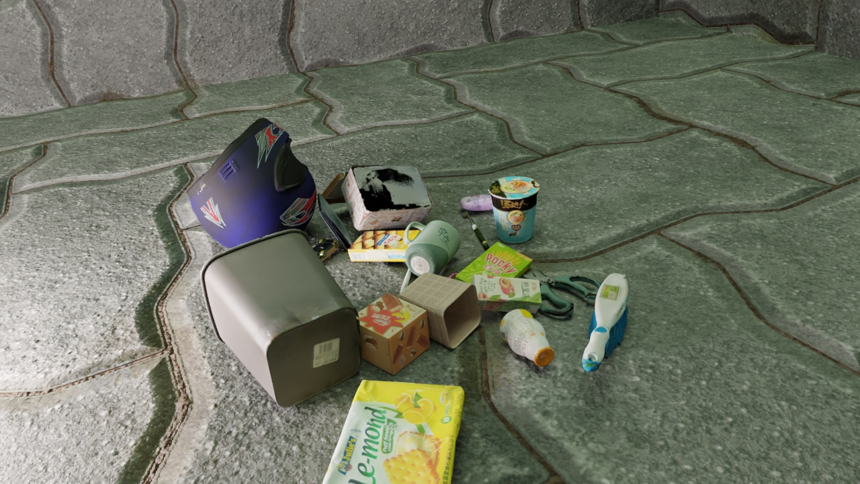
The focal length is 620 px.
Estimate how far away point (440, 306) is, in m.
1.02
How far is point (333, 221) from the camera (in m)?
1.36
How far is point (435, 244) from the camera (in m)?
1.21
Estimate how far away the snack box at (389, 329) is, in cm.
102.9
